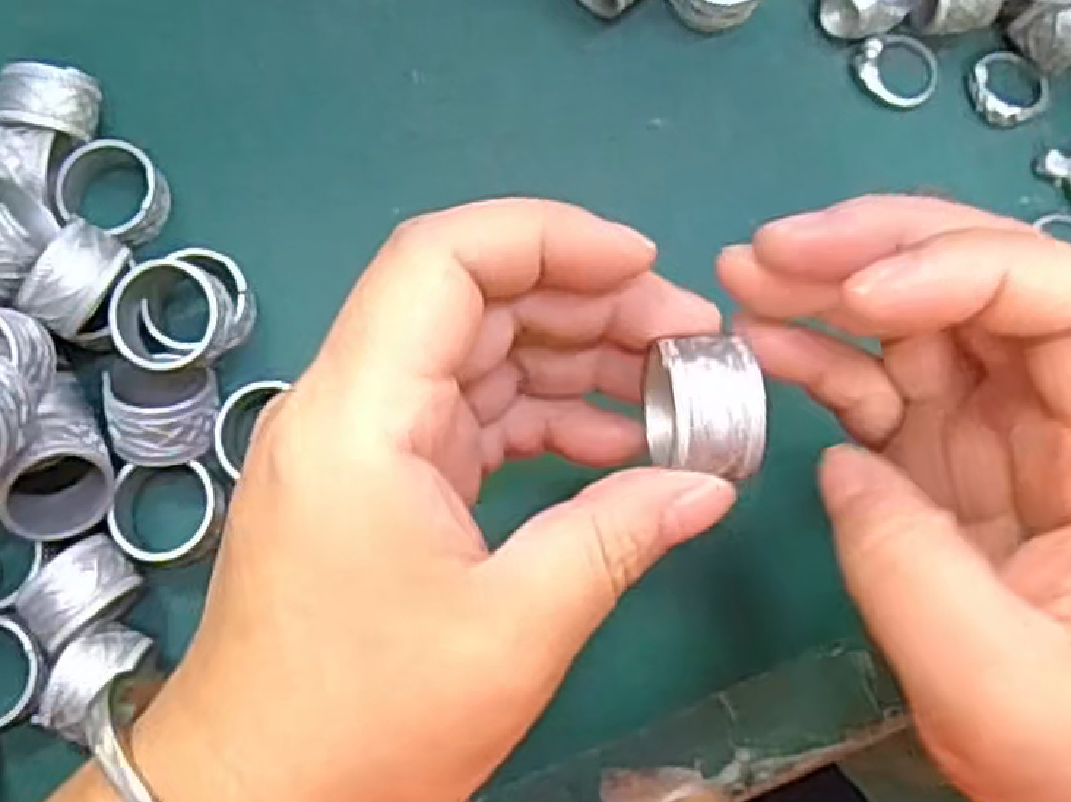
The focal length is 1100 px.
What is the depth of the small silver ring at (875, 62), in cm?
31.0
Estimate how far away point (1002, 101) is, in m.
0.304
